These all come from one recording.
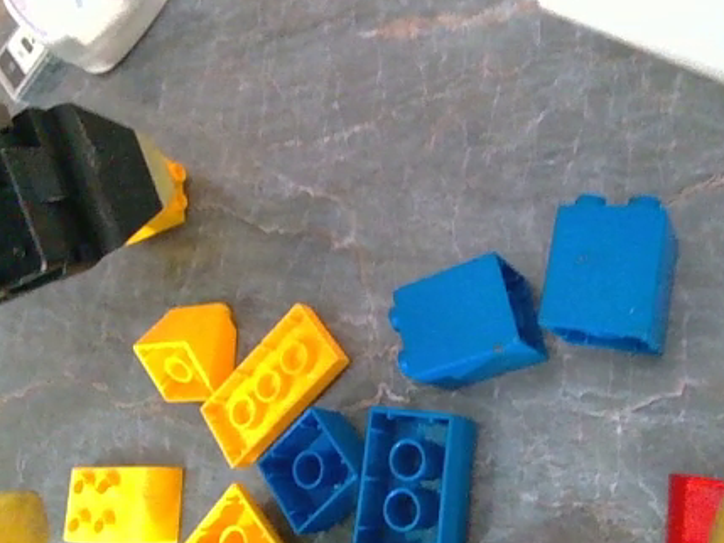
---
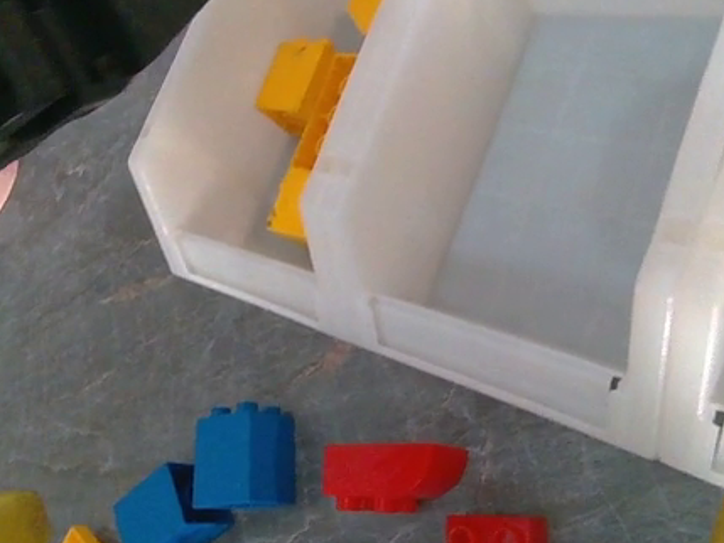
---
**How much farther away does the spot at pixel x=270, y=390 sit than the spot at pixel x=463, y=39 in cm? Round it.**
6 centimetres

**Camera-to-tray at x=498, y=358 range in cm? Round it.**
22 centimetres

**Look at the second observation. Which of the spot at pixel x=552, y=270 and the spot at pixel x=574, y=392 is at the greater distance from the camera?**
the spot at pixel x=552, y=270

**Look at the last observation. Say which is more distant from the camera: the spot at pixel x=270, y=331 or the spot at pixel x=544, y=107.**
the spot at pixel x=270, y=331

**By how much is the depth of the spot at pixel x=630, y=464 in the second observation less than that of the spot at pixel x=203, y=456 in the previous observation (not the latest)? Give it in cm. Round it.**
6 centimetres

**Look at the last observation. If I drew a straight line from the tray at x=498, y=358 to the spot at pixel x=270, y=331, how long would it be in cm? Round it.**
15 centimetres

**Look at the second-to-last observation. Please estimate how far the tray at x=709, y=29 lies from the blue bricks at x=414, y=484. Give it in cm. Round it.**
17 centimetres

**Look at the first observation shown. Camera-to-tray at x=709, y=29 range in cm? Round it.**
19 centimetres

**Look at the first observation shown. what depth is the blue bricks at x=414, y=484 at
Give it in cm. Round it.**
22 centimetres

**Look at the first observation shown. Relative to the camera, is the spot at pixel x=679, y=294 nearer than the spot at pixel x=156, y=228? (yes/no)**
yes

